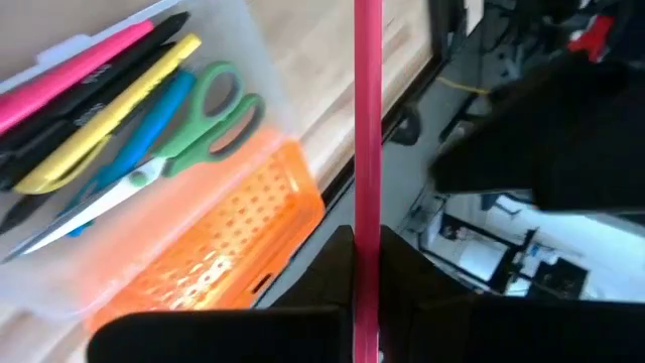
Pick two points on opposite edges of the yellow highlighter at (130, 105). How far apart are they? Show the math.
Actual size ≈ 13.6 cm
Endpoints: (30, 194), (200, 44)
Size in the image = √((200 − 30)² + (194 − 44)²) = 227 px
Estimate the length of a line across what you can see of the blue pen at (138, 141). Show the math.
Actual size ≈ 10.1 cm
Endpoints: (96, 192), (193, 75)
Size in the image = √((193 − 96)² + (192 − 75)²) = 152 px
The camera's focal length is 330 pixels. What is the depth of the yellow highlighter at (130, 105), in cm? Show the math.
Depth = focal length × actual size / size in the image = 330 × 13.6 / 227 = 19.8 cm
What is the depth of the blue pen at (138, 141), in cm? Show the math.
Depth = focal length × actual size / size in the image = 330 × 10.1 / 152 = 21.9 cm
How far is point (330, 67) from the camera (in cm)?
35.2
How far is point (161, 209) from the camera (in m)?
0.258
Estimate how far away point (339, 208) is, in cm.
44.4
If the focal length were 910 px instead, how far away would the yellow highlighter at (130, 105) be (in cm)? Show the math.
Depth = focal length × actual size / size in the image = 910 × 13.6 / 227 = 54.5 cm
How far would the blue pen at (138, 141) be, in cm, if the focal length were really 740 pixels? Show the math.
Depth = focal length × actual size / size in the image = 740 × 10.1 / 152 = 49.2 cm
